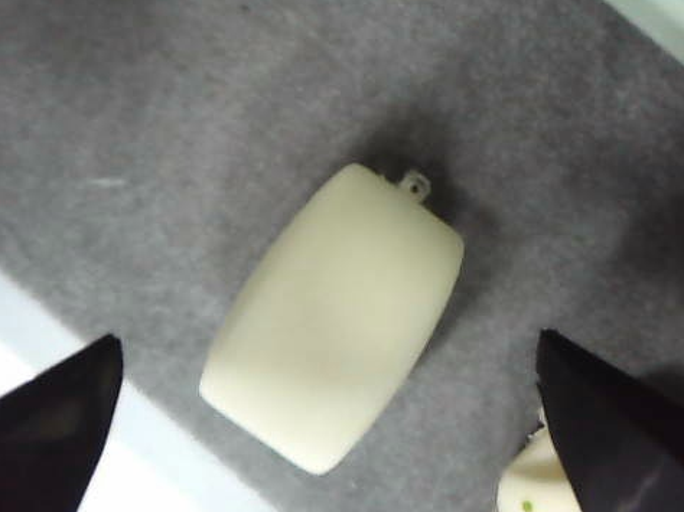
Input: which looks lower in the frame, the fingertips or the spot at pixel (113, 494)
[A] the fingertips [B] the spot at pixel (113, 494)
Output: [B] the spot at pixel (113, 494)
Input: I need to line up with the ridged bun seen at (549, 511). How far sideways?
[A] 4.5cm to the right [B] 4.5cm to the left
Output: [A] 4.5cm to the right
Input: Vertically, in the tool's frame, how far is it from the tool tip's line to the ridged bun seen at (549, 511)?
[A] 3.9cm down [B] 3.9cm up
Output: [A] 3.9cm down
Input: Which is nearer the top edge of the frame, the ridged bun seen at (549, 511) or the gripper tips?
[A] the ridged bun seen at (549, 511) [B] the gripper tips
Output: [B] the gripper tips
